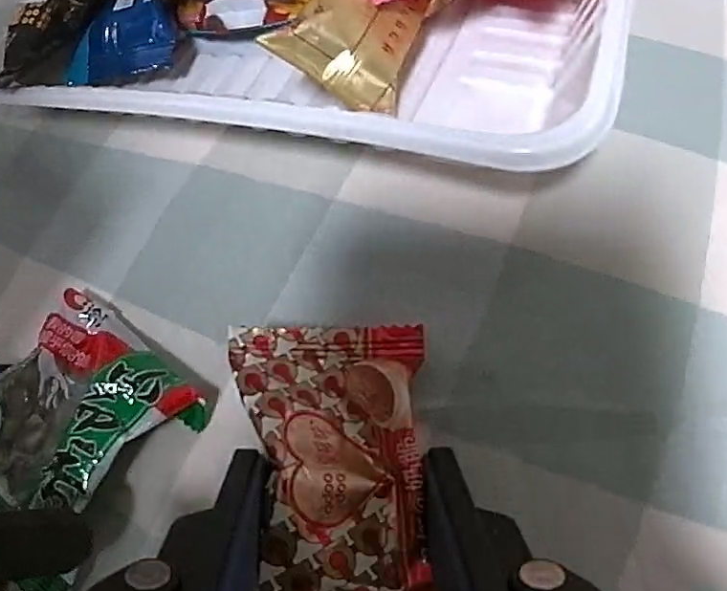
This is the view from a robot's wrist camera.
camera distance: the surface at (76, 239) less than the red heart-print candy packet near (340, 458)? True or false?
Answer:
False.
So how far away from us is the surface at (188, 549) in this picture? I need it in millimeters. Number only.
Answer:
83
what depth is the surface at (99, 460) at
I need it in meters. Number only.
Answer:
0.129
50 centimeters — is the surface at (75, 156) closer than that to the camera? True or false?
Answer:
True.
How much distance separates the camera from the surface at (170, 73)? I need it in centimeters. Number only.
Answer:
21.6
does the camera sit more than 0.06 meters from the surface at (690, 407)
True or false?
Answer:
True.
